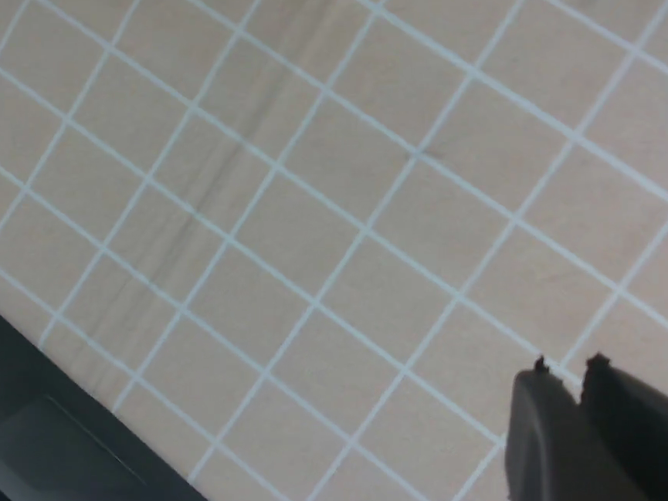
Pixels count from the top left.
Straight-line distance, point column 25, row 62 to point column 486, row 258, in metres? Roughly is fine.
Best guess: 0.24 m.
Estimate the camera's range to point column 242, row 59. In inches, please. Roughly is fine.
It's 13 in away.
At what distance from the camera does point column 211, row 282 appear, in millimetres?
Point column 211, row 282 sits about 322 mm away.
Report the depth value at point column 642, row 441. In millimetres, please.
It's 92 mm away.
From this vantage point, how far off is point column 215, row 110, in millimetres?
Roughly 321 mm.
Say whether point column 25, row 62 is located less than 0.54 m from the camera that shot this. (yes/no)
yes
